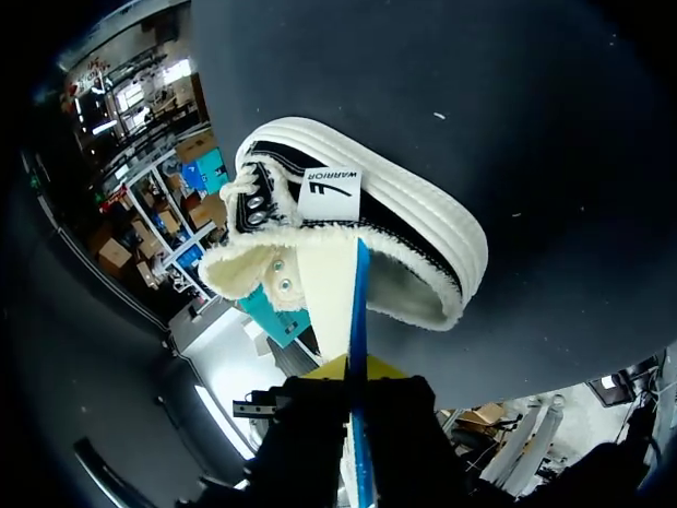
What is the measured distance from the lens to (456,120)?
90 mm

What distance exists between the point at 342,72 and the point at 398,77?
0.044 m

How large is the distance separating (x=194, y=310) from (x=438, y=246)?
4501 millimetres

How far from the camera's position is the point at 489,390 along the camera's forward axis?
0.647 feet

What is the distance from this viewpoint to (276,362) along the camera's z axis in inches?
123.39

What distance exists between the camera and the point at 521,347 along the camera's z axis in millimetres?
131

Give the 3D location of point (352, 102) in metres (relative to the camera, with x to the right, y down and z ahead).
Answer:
(0.007, -0.103, 0.130)

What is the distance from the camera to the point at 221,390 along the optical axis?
2.985 metres

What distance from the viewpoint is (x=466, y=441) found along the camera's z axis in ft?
4.646

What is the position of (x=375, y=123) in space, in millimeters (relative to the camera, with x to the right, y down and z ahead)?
(22, -84, 130)

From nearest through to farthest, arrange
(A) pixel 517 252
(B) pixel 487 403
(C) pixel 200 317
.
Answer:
(A) pixel 517 252, (B) pixel 487 403, (C) pixel 200 317

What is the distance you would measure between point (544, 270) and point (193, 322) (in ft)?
14.878

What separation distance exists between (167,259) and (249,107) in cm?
295.9

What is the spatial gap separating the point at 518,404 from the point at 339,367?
89.32 inches

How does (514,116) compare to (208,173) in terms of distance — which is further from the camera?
(208,173)

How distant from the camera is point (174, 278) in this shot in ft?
9.051

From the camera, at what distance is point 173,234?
2301mm

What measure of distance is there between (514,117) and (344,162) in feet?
0.339

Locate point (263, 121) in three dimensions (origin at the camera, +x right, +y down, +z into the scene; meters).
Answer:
(-0.090, -0.156, 0.229)

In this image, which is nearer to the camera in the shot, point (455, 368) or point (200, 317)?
point (455, 368)

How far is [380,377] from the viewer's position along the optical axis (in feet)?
0.252

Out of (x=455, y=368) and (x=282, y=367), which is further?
(x=282, y=367)

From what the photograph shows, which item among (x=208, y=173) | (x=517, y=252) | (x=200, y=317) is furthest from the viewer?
(x=200, y=317)
